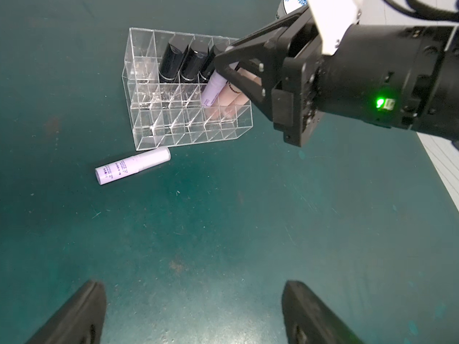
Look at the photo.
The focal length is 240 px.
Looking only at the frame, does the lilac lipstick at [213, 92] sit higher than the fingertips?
Yes.
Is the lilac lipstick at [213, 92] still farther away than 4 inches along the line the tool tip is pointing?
Yes
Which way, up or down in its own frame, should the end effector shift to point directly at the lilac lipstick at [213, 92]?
Go up.
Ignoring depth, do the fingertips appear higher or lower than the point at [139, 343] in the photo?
The fingertips are higher in the photo.
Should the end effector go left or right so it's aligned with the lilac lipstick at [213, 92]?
From what I can see, right.
